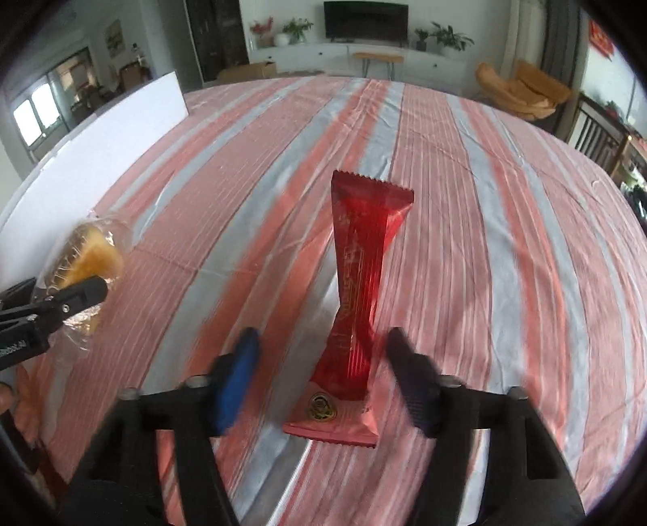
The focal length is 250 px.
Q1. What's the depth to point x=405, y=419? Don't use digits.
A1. ten centimetres

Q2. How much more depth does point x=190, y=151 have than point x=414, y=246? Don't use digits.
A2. ten centimetres

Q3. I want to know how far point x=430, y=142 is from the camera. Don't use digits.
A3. twenty-three centimetres

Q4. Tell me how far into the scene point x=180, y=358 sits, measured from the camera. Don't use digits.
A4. twelve centimetres

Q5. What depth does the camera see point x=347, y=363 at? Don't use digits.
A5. nine centimetres

